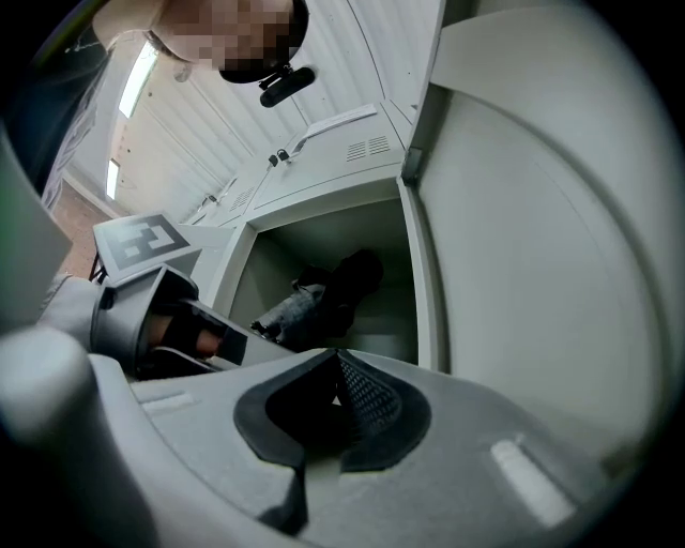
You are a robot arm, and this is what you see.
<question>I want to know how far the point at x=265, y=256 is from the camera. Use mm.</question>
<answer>From the viewpoint of this photo, the point at x=265, y=256 is 310 millimeters away.</answer>
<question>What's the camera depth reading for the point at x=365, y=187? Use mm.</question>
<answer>The point at x=365, y=187 lies at roughly 177 millimeters from the camera.</answer>
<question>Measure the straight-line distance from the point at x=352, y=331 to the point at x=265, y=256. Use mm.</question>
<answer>The segment joining the point at x=352, y=331 and the point at x=265, y=256 has a length of 344 millimeters.</answer>
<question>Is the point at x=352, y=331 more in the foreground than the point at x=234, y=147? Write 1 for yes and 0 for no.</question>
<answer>1</answer>
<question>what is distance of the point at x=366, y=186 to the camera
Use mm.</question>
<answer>From where the picture was taken, the point at x=366, y=186 is about 176 millimeters away.</answer>
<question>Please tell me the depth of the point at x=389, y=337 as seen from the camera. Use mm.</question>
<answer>The distance from the camera to the point at x=389, y=337 is 448 millimeters.</answer>
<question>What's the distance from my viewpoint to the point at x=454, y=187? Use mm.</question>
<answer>Relative to the camera, the point at x=454, y=187 sits at a depth of 88 millimeters.</answer>
